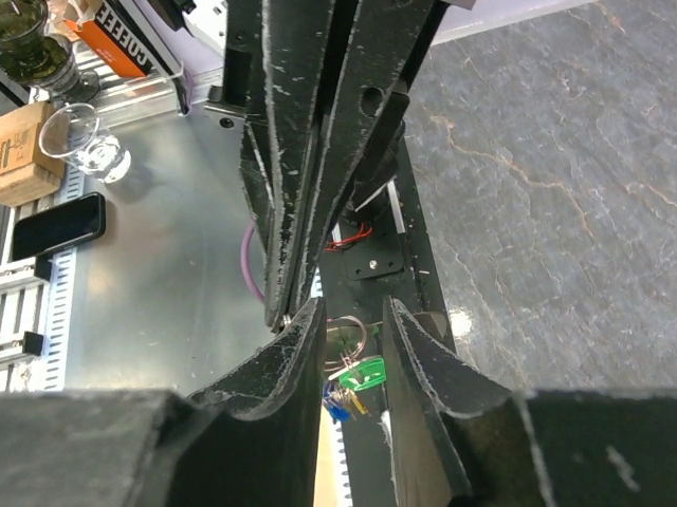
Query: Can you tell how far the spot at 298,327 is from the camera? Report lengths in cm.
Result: 11.6
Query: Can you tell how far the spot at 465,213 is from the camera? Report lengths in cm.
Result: 55.8
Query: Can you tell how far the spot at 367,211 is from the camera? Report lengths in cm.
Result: 56.0
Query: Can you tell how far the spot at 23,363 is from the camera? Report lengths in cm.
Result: 61.8
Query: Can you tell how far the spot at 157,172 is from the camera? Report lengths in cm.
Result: 69.5
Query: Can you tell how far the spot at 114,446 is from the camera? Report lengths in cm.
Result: 3.3
